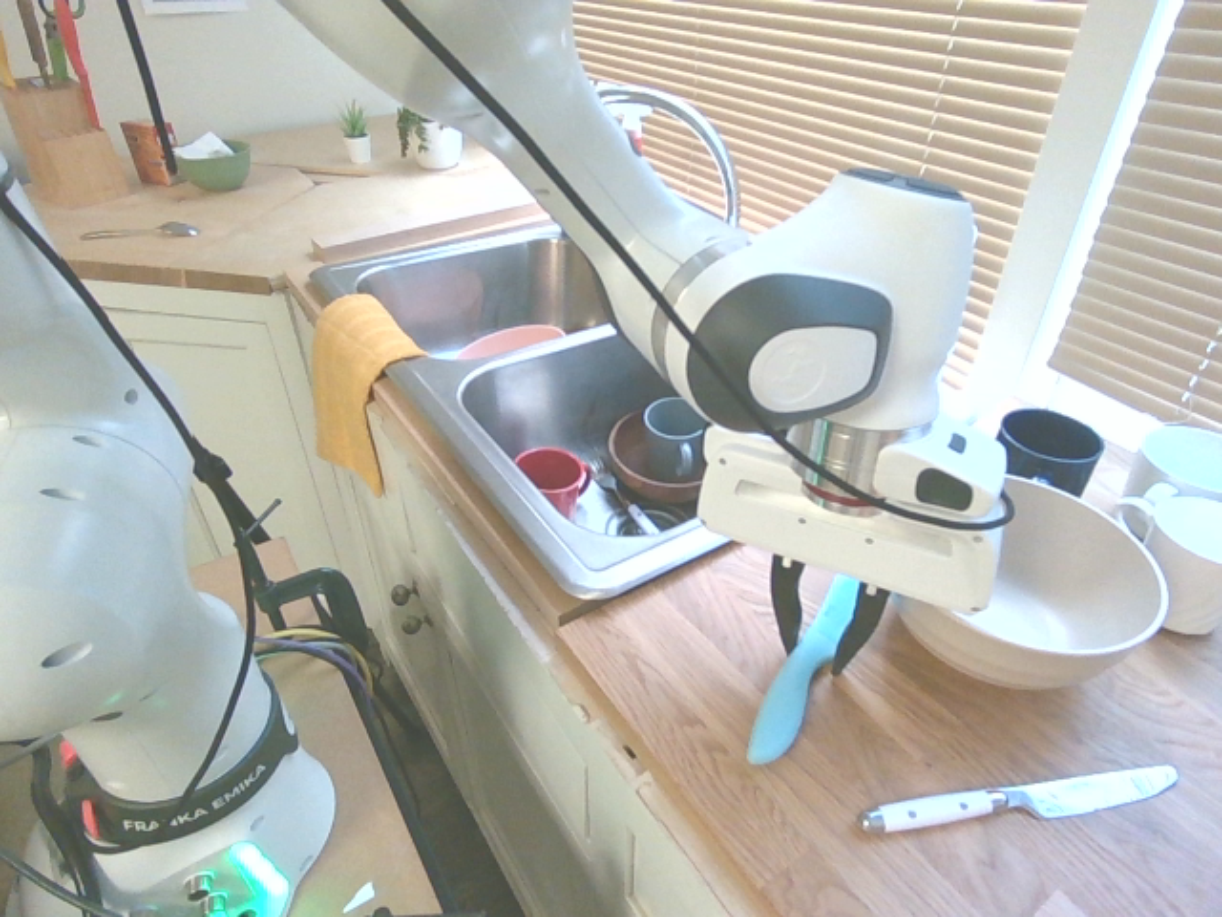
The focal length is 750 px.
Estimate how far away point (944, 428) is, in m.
0.452
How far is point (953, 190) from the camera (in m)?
0.373
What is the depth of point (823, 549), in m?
0.502
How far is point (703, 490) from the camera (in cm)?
53.3
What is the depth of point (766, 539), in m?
0.523
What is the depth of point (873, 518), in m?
0.476
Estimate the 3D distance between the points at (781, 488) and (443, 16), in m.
0.344
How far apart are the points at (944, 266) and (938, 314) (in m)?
0.025
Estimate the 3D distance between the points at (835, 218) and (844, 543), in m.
0.215
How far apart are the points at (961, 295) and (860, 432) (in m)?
0.088
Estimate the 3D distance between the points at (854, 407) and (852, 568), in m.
0.129
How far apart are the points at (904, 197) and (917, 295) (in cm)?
4.9
